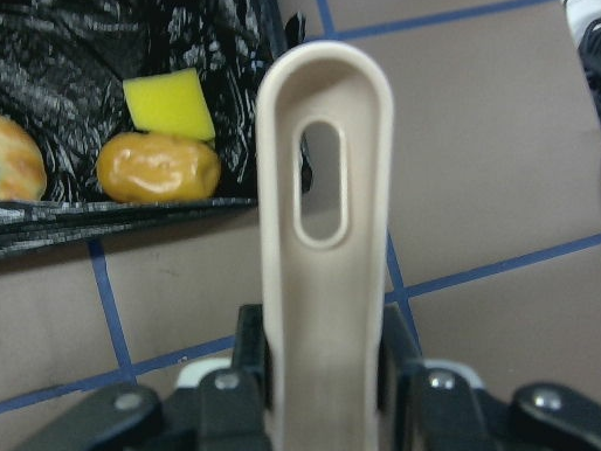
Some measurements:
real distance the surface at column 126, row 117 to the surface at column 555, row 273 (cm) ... 40.6
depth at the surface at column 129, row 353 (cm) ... 41.7
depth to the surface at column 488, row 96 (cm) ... 51.6
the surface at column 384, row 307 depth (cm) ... 15.2
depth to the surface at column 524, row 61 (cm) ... 52.8
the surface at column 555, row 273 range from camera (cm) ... 50.4
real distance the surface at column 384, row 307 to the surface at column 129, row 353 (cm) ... 31.7
